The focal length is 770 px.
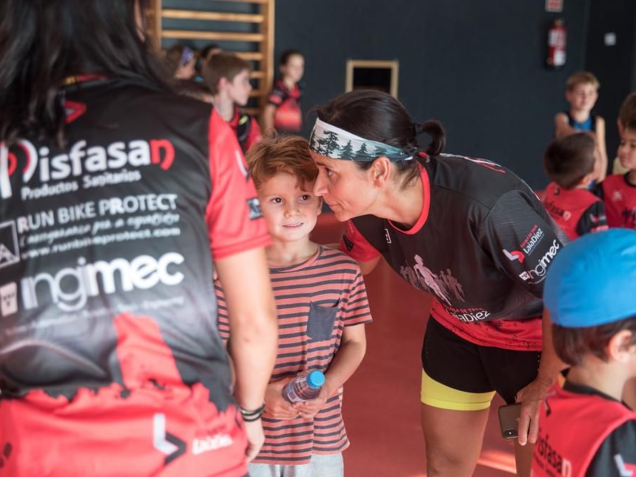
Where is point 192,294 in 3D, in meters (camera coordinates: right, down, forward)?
(-0.21, 0.09, 1.28)

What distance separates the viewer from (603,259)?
1.46m

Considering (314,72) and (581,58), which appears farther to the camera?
(581,58)

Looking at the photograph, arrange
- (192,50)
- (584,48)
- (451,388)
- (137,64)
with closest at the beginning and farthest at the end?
(137,64) < (451,388) < (192,50) < (584,48)

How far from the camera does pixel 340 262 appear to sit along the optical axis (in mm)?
2184

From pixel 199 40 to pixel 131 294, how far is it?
763 centimetres

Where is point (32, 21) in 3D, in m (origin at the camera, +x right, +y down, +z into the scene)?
(-0.47, -0.36, 1.28)

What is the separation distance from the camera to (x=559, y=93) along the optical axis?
11199mm

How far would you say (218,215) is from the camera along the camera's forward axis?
4.29 ft

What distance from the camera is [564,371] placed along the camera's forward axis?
1.92 m

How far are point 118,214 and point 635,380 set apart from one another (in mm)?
1676

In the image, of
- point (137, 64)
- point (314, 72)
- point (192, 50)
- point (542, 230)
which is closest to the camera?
point (137, 64)

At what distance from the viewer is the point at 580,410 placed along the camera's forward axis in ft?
4.99

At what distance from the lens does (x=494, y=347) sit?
2377 millimetres

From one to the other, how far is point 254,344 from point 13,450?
1.42 ft

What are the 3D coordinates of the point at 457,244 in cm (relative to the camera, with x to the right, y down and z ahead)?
(38, 2, 212)

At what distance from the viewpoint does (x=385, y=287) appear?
6.19 metres

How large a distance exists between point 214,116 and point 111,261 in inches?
11.8

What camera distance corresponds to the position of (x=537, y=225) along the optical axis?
2.04m

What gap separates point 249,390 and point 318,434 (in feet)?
2.46

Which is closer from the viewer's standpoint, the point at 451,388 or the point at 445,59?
the point at 451,388

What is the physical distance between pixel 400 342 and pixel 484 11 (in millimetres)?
6895
